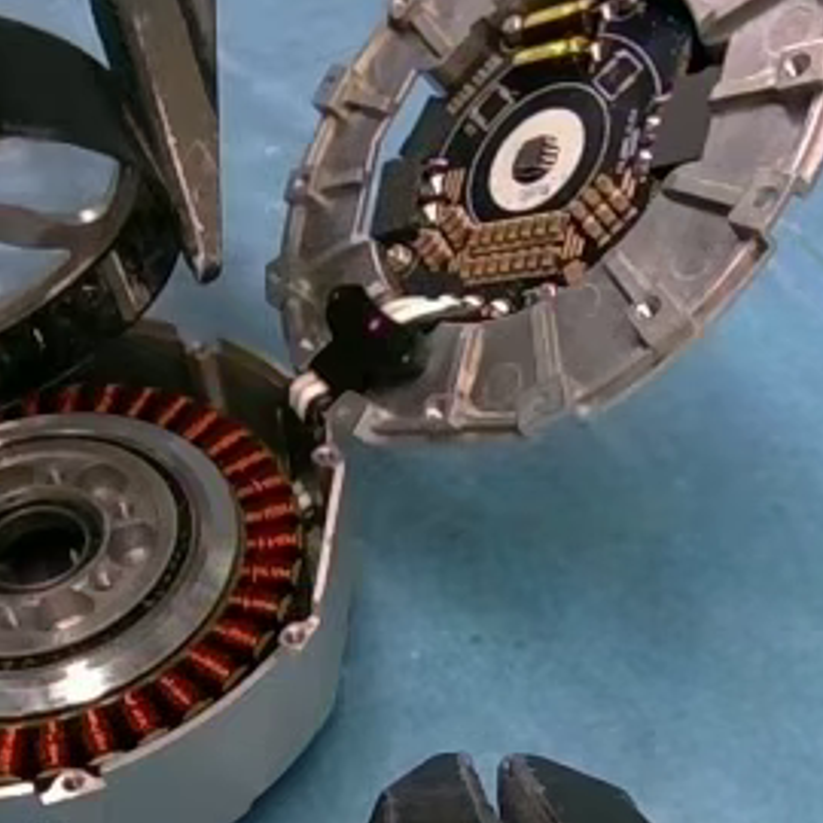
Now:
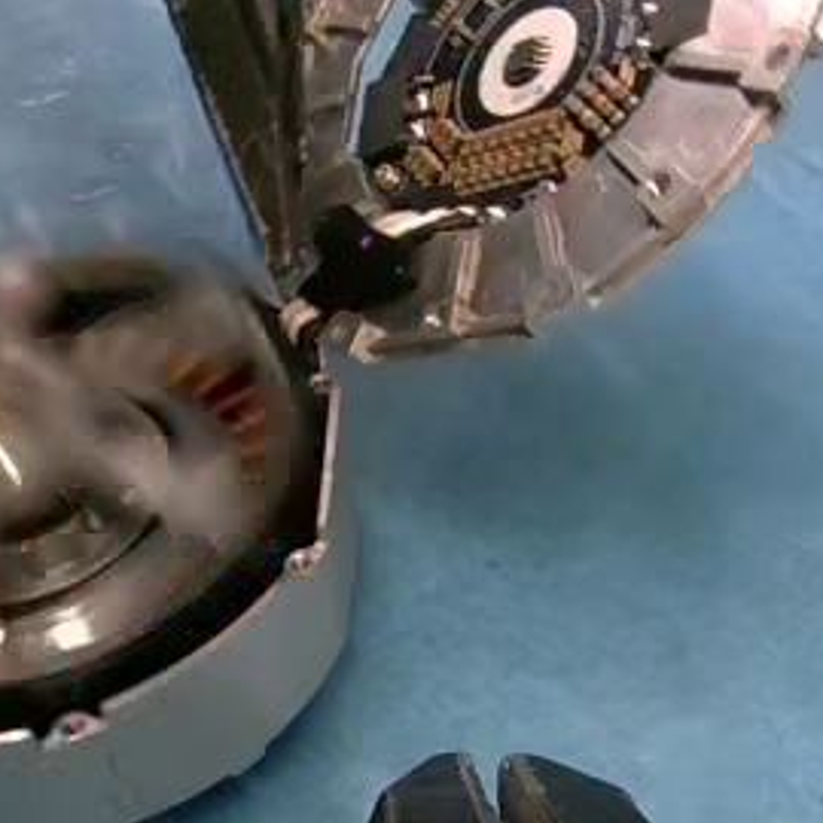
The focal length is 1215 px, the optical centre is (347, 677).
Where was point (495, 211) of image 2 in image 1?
[498, 306]
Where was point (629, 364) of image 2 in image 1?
[628, 449]
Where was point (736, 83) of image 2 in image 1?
[726, 215]
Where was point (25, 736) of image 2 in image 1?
[27, 790]
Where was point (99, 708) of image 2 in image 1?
[96, 767]
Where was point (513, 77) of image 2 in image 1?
[522, 174]
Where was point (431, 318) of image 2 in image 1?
[432, 410]
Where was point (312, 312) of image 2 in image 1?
[321, 387]
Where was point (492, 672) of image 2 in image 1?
[465, 747]
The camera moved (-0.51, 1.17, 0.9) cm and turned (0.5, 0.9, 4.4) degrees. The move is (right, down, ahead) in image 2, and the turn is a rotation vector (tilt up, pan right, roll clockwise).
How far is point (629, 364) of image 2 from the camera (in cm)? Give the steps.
Match in image 1: (628, 449)
Lens distortion: small
Corrected for the turn = (628, 449) rotated by (-0.5, -0.9, -4.4) degrees = (590, 441)
Disparity in y = 441 - 364 = 77 px
Pixels from centre = 441 - 677 = -236 px
Depth = (focal length * move down - pixels from centre * move ahead) / disparity = (1215 * 1.17 - (-236) * 0.9) / 77 = (1421.55 - (-212.4)) / 77 = 1633.95 / 77 = 21.2 cm
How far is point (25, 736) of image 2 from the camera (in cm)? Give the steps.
Match in image 1: (27, 790)
Lens distortion: small
Corrected for the turn = (27, 790) rotated by (-0.5, -0.9, -4.4) degrees = (16, 826)
Disparity in y = 826 - 736 = 90 px
Pixels from centre = 826 - 677 = 149 px
Depth = (focal length * move down - pixels from centre * move ahead) / disparity = (1215 * 1.17 - 149 * 0.9) / 90 = (1421.55 - 134.1) / 90 = 1287.45 / 90 = 14.3 cm
